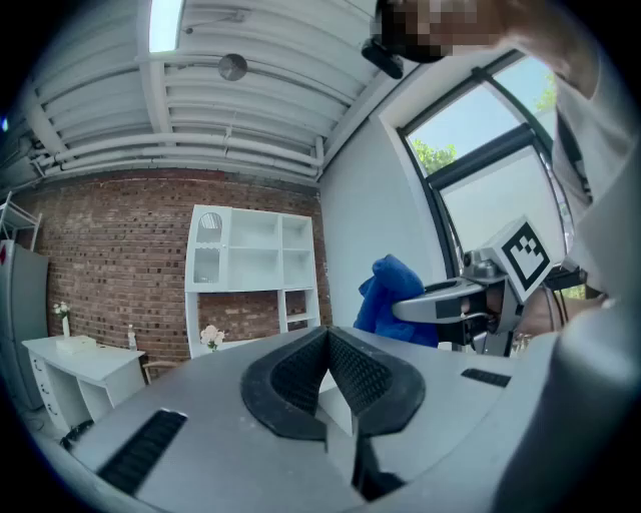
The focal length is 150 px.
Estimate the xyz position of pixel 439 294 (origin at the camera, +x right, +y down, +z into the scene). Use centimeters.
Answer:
(12.2, 4.2, 13.4)

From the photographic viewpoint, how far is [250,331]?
1.181 metres

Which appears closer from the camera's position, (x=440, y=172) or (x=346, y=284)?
(x=440, y=172)

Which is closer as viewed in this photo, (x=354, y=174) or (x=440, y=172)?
(x=440, y=172)

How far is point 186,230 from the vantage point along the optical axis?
3.500 ft

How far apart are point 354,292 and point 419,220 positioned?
0.811 m

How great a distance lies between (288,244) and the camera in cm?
145.1

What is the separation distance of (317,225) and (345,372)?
1747mm

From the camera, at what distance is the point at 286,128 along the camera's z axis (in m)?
1.323

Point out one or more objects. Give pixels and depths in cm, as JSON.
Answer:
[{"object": "cloth", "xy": [387, 296], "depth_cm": 16.8}]

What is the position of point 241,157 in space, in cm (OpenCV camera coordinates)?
(-78.0, -92.5, 118.6)

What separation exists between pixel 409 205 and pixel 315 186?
1354mm

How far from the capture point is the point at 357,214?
1.313 meters

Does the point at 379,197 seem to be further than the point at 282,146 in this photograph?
No

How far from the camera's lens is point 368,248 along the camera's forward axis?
120.2 centimetres

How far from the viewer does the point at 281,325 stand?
1170 millimetres

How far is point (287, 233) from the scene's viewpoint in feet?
4.817

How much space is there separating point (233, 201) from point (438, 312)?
1.689 metres
